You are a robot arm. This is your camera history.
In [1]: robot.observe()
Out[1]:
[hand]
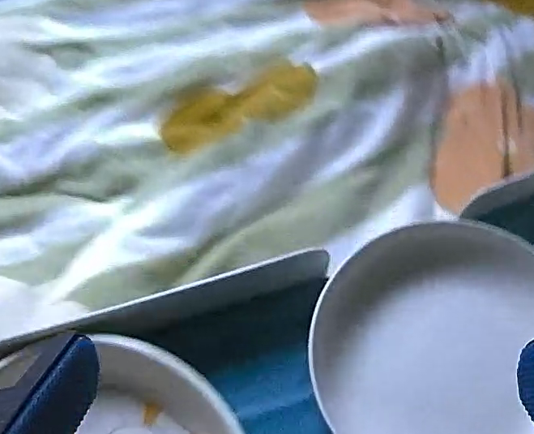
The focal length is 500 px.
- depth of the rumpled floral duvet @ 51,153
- Roughly 619 millimeters.
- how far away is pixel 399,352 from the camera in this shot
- Roughly 285 millimeters.
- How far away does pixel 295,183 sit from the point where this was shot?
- Roughly 585 millimeters.
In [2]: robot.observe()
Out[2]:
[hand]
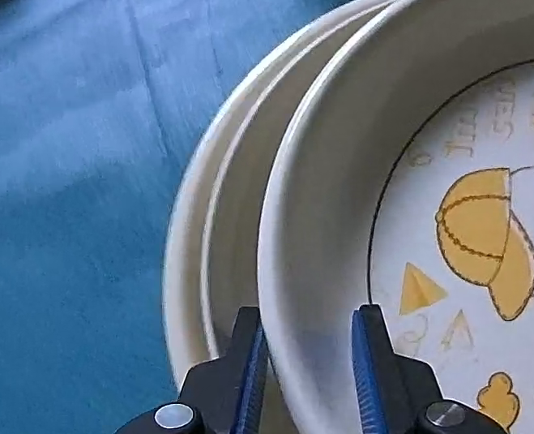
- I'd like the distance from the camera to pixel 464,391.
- Roughly 112 millimeters.
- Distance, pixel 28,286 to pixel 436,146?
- Roughly 165 millimeters.
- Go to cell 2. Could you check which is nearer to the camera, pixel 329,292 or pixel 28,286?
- Pixel 329,292.
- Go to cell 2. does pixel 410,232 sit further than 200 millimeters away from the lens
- No.
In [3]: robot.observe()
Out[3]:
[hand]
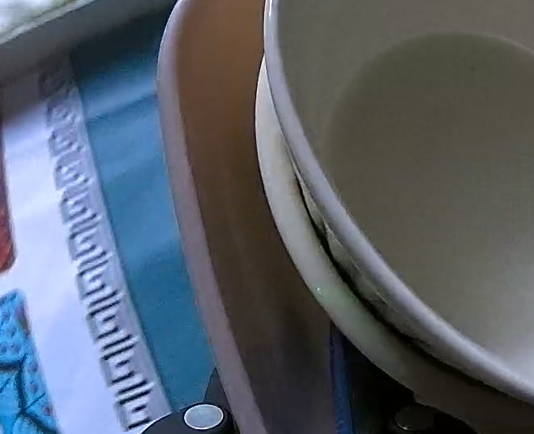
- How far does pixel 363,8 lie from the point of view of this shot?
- Roughly 104 millimeters.
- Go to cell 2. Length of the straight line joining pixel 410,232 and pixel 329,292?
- Roughly 29 millimeters.
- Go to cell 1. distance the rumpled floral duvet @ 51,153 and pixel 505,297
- Roughly 564 millimeters.
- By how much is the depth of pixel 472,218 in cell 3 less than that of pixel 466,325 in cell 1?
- 184 millimeters.
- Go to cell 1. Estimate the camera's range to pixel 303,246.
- Roughly 548 millimeters.
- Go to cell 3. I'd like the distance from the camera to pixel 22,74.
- Roughly 327 millimeters.
